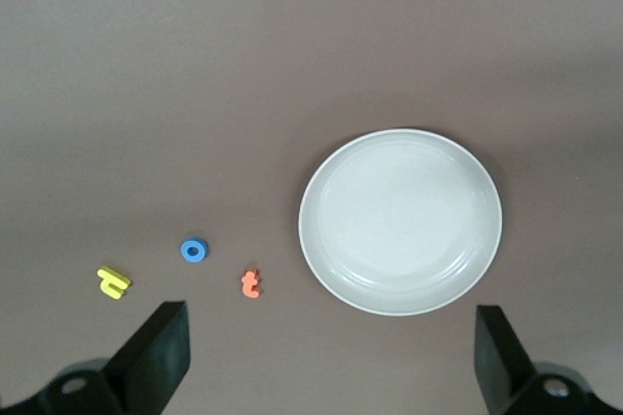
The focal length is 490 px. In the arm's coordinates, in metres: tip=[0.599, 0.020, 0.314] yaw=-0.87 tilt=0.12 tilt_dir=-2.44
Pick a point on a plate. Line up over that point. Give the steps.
Plate: at (400, 217)
Spot straight below the gripper: (354, 124)
Gap right in the picture ~ 0.045 m
Gap up in the picture ~ -0.097 m
Picture right, in the arm's axes = (cos(yaw), sin(yaw)) = (cos(-0.87), sin(-0.87)) = (0.645, -0.764)
Picture up, in the arm's axes = (-sin(yaw), cos(yaw)) = (0.764, 0.645)
Move = gap right * picture right + gap up * picture up = 0.045 * (0.645, -0.764) + (-0.097) * (0.764, 0.645) = (-0.045, -0.097) m
Goal = tip + move = (0.599, 0.020) + (-0.045, -0.097) = (0.554, -0.077) m
Distance to move = sqrt((-0.045)**2 + (-0.097)**2) = 0.107 m
Lined up before the move (within 0.02 m)? 0.107 >= 0.02, so no
